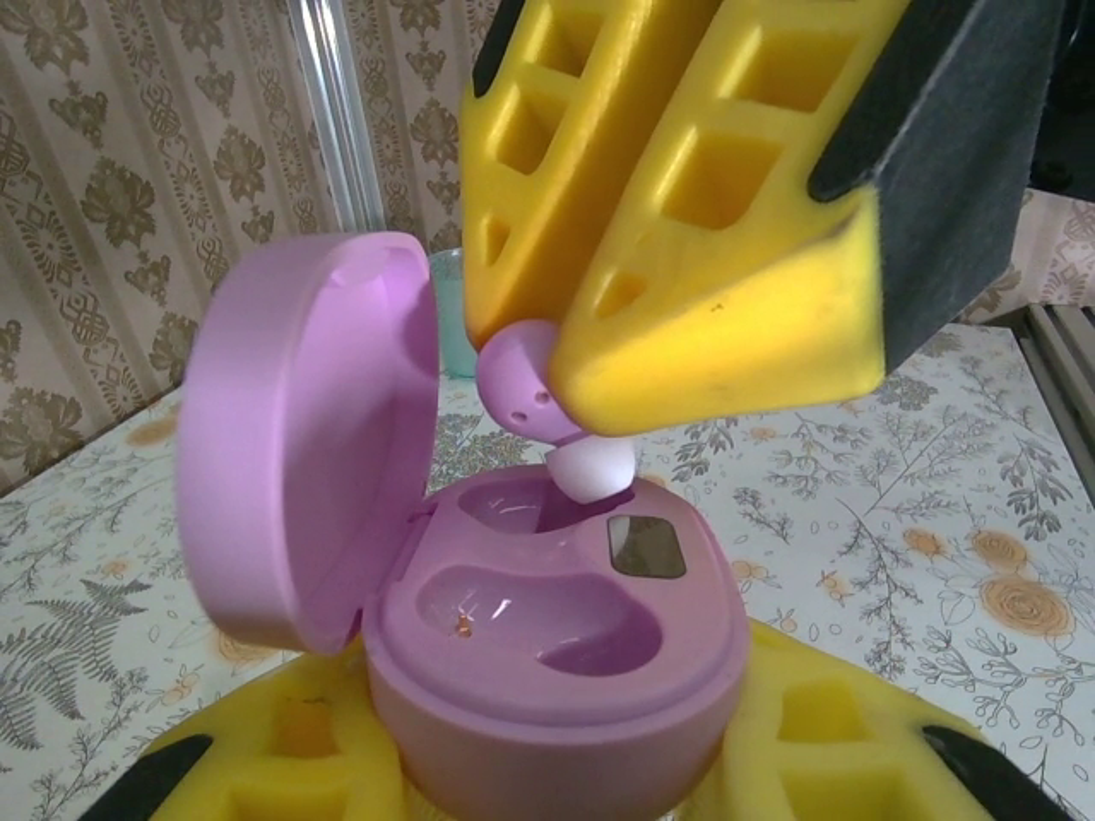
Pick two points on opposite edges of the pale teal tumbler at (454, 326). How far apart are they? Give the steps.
Real span ~ 10.7 cm
Edge pixels: (446, 251), (461, 377)
Apparent span = sqrt((461 - 446)**2 + (377 - 251)**2) = 127 px
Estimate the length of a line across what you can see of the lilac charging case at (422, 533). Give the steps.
Real span ~ 5.6 cm
Edge pixels: (204, 323), (688, 789)
Apparent span = sqrt((688 - 204)**2 + (789 - 323)**2) = 672 px
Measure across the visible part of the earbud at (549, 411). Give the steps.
Real span ~ 2.7 cm
Edge pixels: (498, 332), (605, 497)
Apparent span = sqrt((605 - 498)**2 + (497 - 332)**2) = 197 px
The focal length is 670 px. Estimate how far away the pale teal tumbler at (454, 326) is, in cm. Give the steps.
Distance = focal length * real span / apparent span = 670 * 10.7 / 127 = 56.4 cm
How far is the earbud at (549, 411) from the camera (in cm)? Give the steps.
Distance = focal length * real span / apparent span = 670 * 2.7 / 197 = 9.2 cm
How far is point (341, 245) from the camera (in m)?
0.061
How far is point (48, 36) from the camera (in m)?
0.490
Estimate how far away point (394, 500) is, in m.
0.092
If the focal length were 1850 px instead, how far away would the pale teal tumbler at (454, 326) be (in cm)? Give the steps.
Distance = focal length * real span / apparent span = 1850 * 10.7 / 127 = 155.9 cm
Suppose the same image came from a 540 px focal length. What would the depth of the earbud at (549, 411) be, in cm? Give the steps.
Distance = focal length * real span / apparent span = 540 * 2.7 / 197 = 7.4 cm
